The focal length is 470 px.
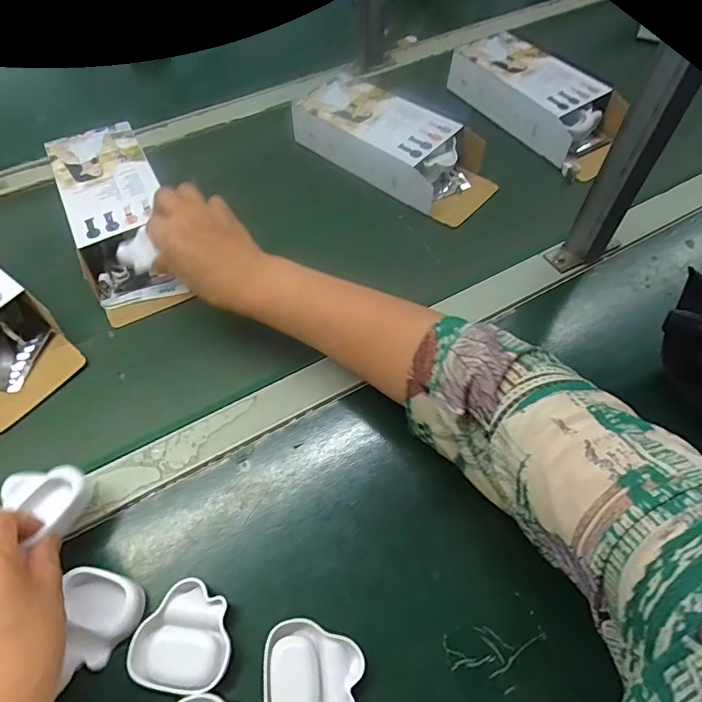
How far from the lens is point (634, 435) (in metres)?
0.246

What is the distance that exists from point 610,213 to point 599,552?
31.1 centimetres

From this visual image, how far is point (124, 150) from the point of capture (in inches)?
20.24

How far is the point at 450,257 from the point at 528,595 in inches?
12.44

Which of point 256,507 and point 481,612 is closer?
point 481,612

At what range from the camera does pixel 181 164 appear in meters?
0.589

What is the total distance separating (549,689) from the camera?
0.305m

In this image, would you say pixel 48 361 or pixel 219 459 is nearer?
pixel 219 459

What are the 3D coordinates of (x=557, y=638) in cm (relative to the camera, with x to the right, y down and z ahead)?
(14.0, 19.4, 31.7)

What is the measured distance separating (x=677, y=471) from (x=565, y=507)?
5.6 cm

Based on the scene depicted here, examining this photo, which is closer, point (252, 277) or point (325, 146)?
point (252, 277)

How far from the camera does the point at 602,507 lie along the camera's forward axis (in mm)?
230

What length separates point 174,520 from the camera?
0.360 metres

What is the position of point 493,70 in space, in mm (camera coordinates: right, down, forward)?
(168, -331, 551)

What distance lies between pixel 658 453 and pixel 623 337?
0.205 metres

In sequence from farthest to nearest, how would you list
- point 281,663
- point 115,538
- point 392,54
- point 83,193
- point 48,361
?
point 392,54 → point 83,193 → point 48,361 → point 115,538 → point 281,663

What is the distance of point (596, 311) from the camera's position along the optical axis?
0.443 m

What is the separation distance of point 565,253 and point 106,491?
46.6 cm

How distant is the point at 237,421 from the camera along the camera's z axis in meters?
0.399

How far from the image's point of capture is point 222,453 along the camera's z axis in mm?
386

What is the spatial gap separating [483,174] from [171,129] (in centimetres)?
39.7

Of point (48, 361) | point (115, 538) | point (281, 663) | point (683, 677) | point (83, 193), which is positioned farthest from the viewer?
point (83, 193)

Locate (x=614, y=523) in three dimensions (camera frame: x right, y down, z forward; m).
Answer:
(0.125, 0.082, 0.222)
